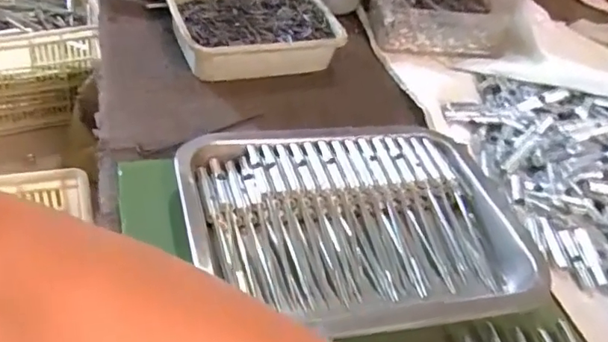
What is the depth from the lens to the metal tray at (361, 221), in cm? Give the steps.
Opposite edges: (190, 254), (535, 242)
Real size parallel to the image plane ≈ 27.0 cm
Size in pixels = √((535 − 190)² + (254 − 242)²) = 345 px
Focal length ≈ 540 px
Depth = focal length × real size ÷ size in pixels = 540 × 27.0 ÷ 345 = 42.3 cm
